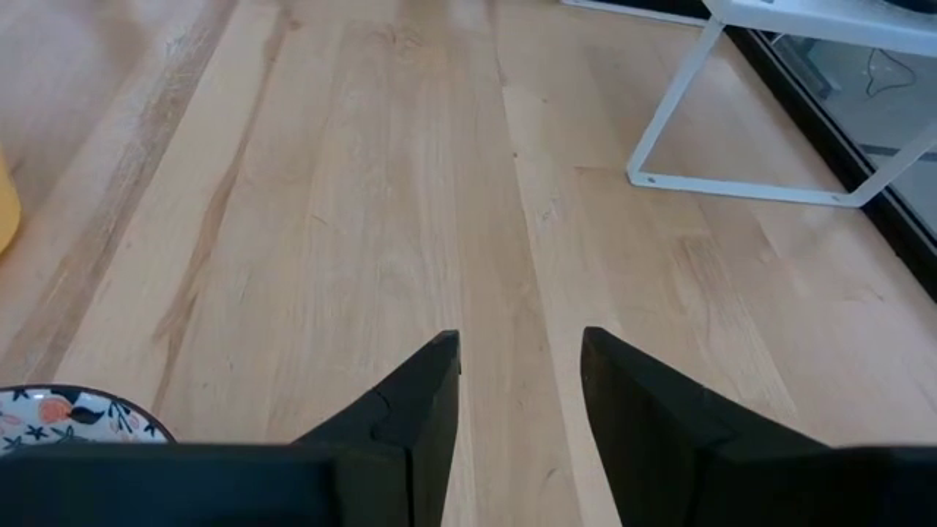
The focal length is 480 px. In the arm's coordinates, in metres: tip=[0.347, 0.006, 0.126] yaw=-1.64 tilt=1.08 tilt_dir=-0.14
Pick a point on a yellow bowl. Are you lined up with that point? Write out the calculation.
Yellow bowl: at (10, 210)
Spot straight below the gripper: (453, 499)
Offset right in the image ≈ -0.232 m
Offset up in the image ≈ 0.117 m
Image right, in the arm's axes = (cos(yaw), sin(yaw)) = (cos(-1.64), sin(-1.64)) = (-0.069, -0.998)
Image up, in the arm's axes = (-sin(yaw), cos(yaw)) = (0.998, -0.069)
Move = offset right × image right + offset up × image up = -0.232 × (-0.069, -0.998) + 0.117 × (0.998, -0.069) = (0.133, 0.223) m
Target = tip + move = (0.347, 0.006) + (0.133, 0.223) = (0.480, 0.229) m
Distance to move = √(0.133² + 0.223²) = 0.260 m
Lined up (within 0.02 m)? 0.260 ≥ 0.02, so no
